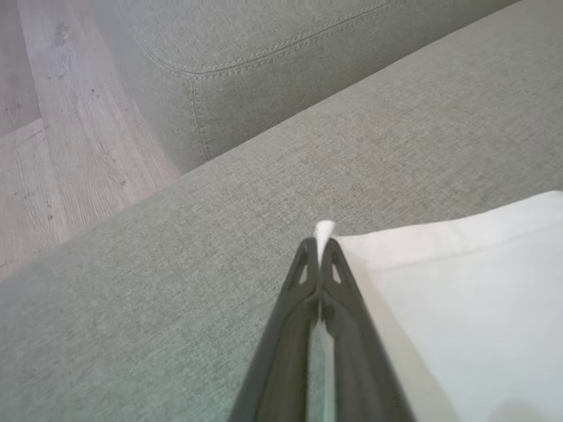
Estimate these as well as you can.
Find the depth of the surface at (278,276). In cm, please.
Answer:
13.3 cm.
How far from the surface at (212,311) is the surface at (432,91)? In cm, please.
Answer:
19.2 cm.
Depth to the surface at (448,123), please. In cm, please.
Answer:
16.5 cm.
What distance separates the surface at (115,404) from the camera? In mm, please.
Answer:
118 mm.
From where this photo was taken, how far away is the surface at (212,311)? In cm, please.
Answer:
13.1 cm.
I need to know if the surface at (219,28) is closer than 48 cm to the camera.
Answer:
Yes.
